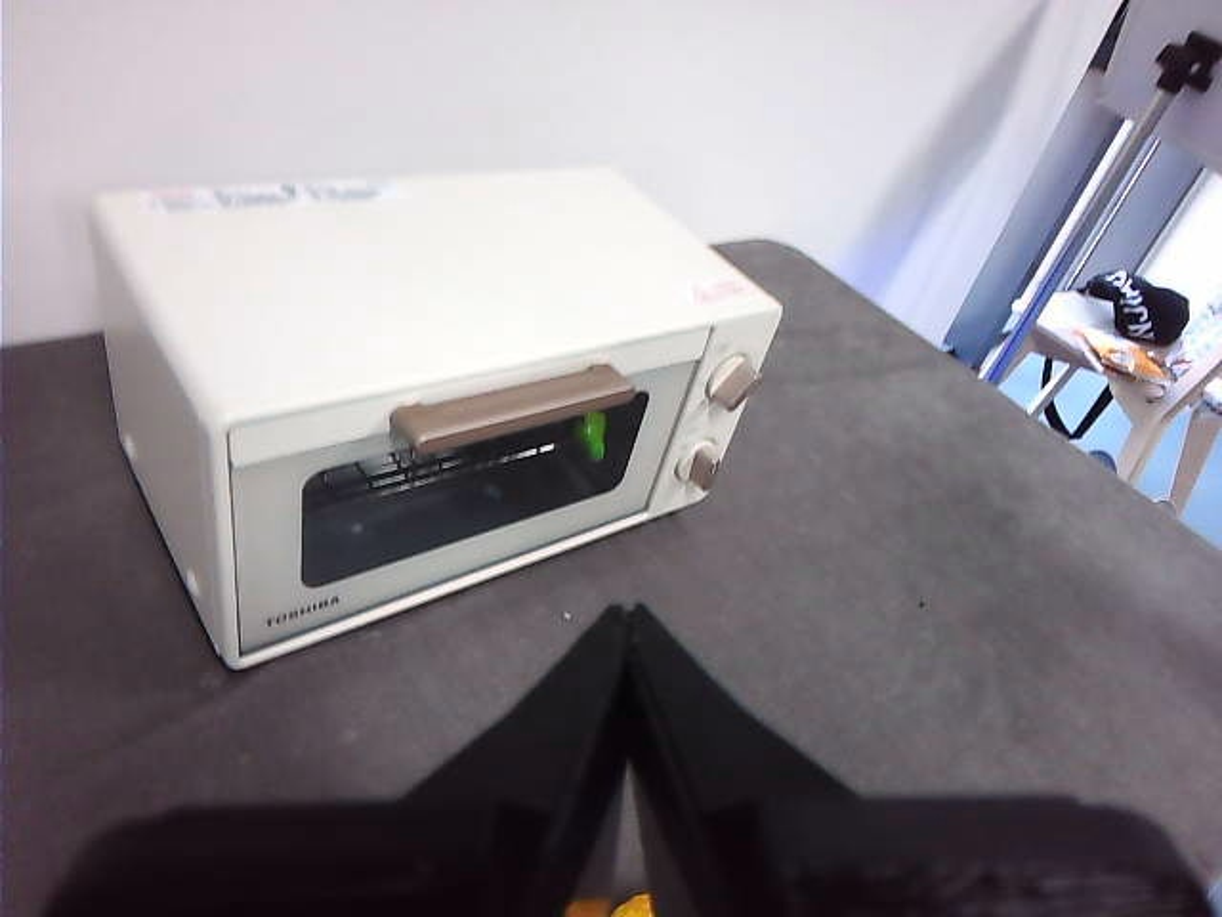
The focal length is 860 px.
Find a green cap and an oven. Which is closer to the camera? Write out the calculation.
Green cap: pixel (598, 434), depth: about 55.8 cm
Oven: pixel (442, 365), depth: about 43.0 cm
Comparison: 43.0 < 55.8
Answer: oven
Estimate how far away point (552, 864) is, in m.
0.074
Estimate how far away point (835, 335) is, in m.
1.000
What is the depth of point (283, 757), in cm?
47.5
